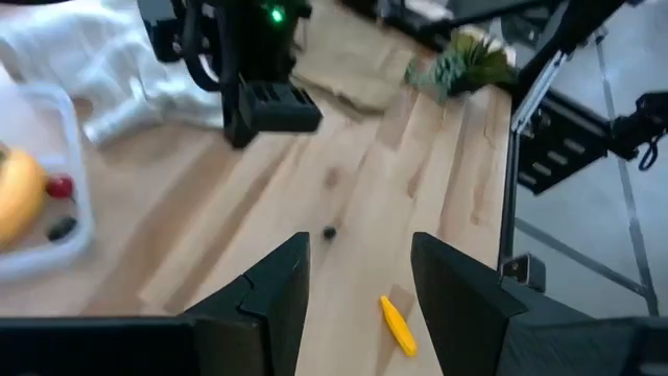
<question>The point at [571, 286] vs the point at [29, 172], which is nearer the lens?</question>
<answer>The point at [29, 172].</answer>
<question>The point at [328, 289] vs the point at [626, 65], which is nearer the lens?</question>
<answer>The point at [328, 289].</answer>
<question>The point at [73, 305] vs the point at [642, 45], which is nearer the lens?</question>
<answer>The point at [73, 305].</answer>
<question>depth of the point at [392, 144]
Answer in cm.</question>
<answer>About 51.7 cm.</answer>
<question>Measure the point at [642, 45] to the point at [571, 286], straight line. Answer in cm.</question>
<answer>About 374.3 cm.</answer>
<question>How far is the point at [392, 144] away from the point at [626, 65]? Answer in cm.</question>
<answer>About 430.9 cm.</answer>
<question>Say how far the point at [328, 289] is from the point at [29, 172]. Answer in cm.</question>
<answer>About 30.6 cm.</answer>
